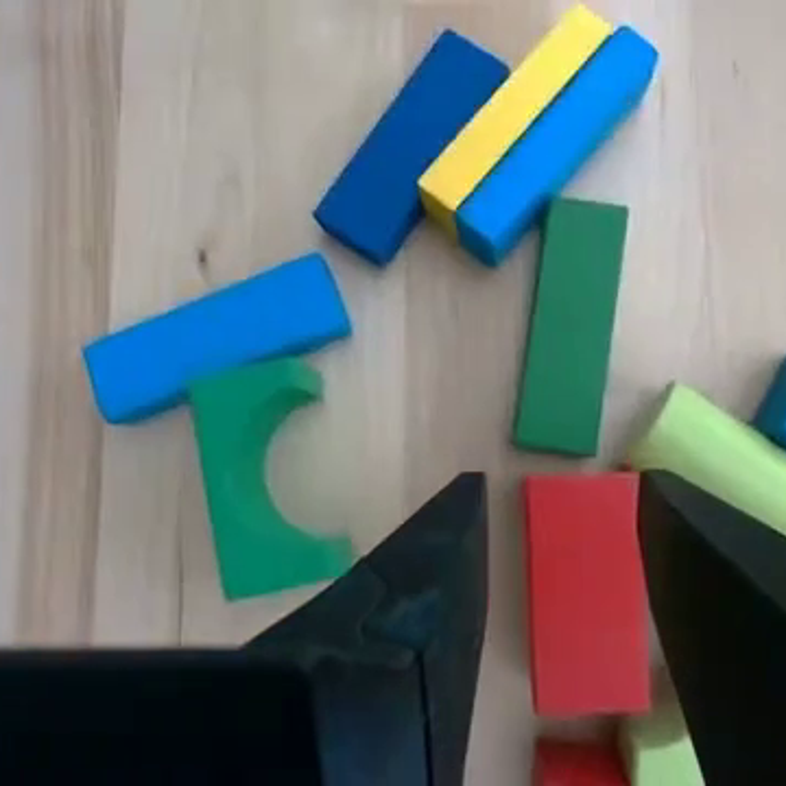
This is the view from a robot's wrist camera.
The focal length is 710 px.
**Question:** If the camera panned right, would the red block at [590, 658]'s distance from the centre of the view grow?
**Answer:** no

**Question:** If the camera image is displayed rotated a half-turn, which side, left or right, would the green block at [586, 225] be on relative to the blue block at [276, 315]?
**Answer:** left

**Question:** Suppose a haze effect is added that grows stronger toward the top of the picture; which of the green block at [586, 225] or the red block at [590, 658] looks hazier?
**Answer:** the green block

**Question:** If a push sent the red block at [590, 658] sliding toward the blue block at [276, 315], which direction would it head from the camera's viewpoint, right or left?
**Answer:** left

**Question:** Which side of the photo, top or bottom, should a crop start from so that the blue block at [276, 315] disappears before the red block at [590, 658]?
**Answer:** top

